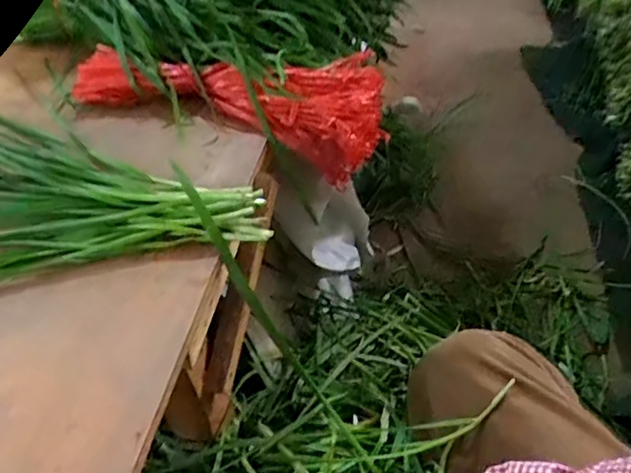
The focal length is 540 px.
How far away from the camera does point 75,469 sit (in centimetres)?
32.8

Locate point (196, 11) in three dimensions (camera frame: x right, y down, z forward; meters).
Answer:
(-0.127, -0.240, 0.581)

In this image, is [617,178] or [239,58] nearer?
[239,58]

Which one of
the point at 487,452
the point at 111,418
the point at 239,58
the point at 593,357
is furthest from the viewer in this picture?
the point at 593,357

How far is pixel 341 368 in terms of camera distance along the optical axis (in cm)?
61.9

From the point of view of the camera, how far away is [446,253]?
967mm

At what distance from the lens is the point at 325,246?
67.9cm

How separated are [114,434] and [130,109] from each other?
1.201 ft

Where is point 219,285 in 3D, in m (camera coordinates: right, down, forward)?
(-0.080, 0.041, 0.454)

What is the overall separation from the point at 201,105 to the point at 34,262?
0.749ft

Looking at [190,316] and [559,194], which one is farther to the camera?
[559,194]

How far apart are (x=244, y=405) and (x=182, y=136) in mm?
317

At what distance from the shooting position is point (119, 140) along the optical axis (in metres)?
0.583

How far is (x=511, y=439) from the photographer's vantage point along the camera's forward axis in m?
0.448

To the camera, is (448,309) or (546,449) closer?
(546,449)

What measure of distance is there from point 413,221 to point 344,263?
1.052 ft

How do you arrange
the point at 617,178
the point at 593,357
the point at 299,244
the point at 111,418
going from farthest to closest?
the point at 617,178 > the point at 593,357 > the point at 299,244 > the point at 111,418

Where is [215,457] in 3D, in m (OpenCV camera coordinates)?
(-0.092, 0.205, 0.505)

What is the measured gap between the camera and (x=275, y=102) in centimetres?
52.8

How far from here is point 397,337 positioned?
0.679 metres

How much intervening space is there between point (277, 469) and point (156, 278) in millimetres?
214

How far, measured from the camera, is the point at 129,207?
0.452 metres

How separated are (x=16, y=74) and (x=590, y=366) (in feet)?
2.875
